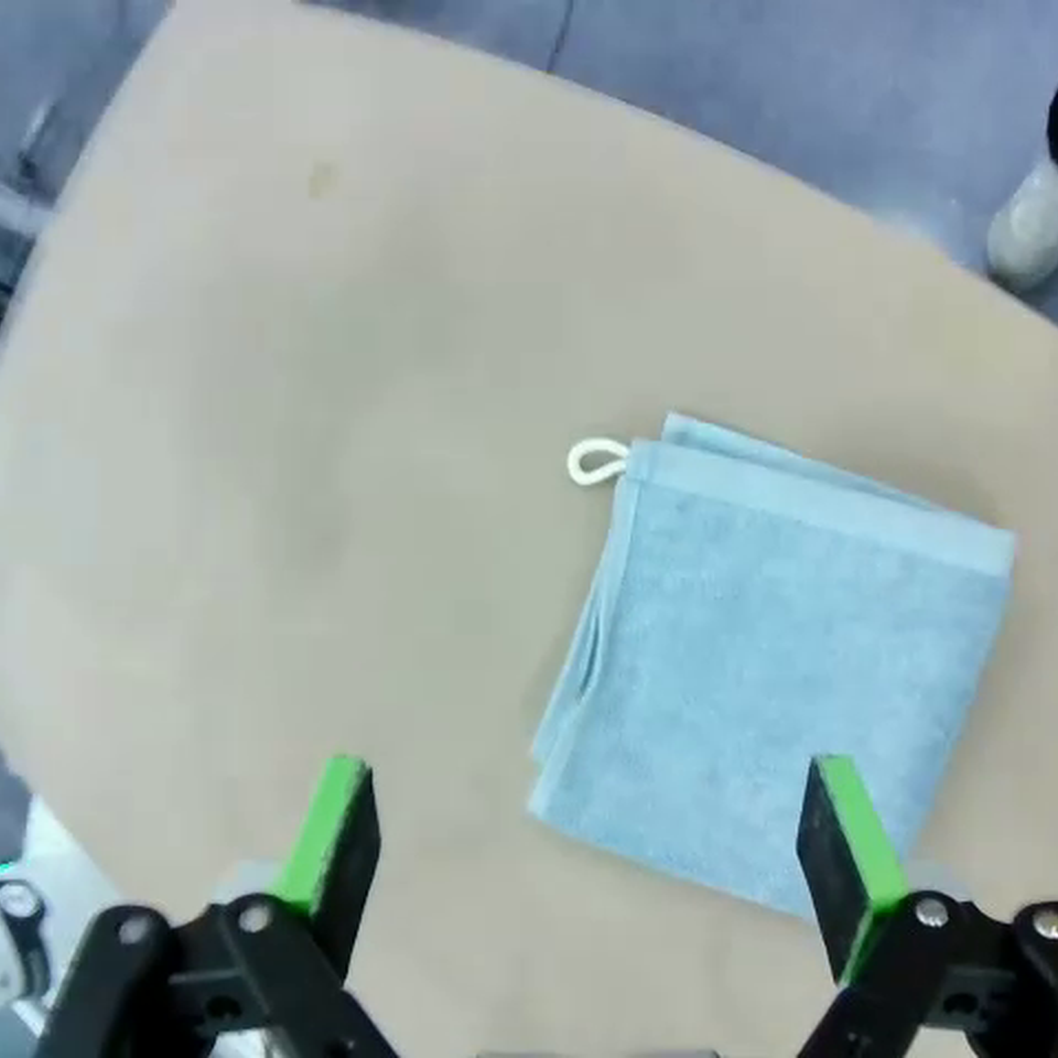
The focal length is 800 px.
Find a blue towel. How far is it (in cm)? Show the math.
Location: (790, 611)
Edges: (583, 611), (953, 741)
Size in pixels = √((953 - 583)² + (741 - 611)²) = 392 px
Real size ≈ 17.7 cm
Depth = focal length × real size / size in pixels = 800 × 17.7 / 392 = 36.1 cm
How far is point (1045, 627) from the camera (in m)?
0.306
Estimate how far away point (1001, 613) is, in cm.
30.6
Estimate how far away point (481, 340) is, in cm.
38.0
